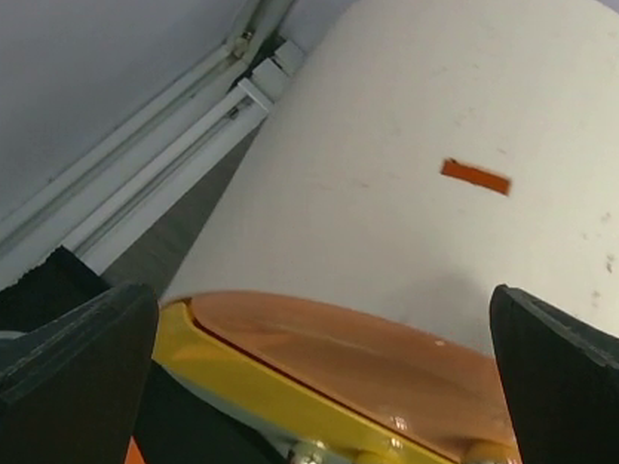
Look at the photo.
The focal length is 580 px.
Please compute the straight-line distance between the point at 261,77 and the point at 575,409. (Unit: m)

About 0.400 m

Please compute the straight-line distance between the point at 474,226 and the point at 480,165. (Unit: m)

About 0.022 m

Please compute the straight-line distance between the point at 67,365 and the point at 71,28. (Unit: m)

About 0.199 m

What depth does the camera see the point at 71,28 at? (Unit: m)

About 0.256 m

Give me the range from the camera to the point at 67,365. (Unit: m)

About 0.103 m

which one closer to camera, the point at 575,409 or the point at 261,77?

The point at 575,409

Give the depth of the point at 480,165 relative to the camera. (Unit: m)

About 0.180 m

